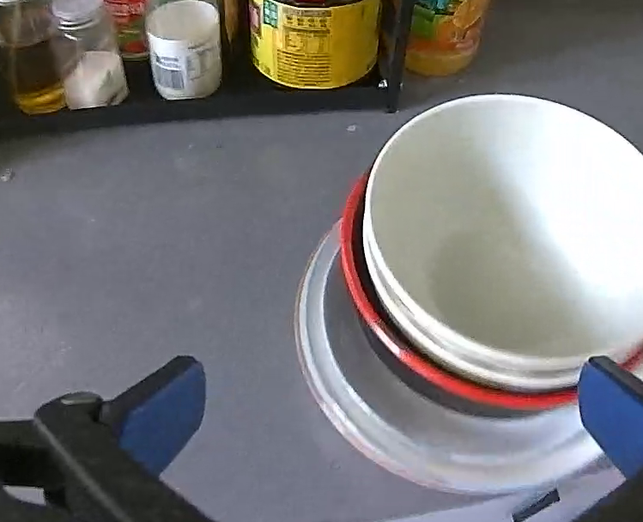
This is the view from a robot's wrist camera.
The scene depth at the white bowl at pixel (526, 241) is 34.2 centimeters.
The pale plate at pixel (376, 413) is at a depth of 31.1 centimeters.
Looking through the camera, the red-rimmed bowl at pixel (441, 379) is about 26.1 centimeters away.
For the grey countertop at pixel (101, 258) versus the spot at (196, 491), closer to the camera is the spot at (196, 491).
The distance separating the white bowl at pixel (526, 241) and the pale plate at pixel (376, 413) is roughly 12.6 centimeters.
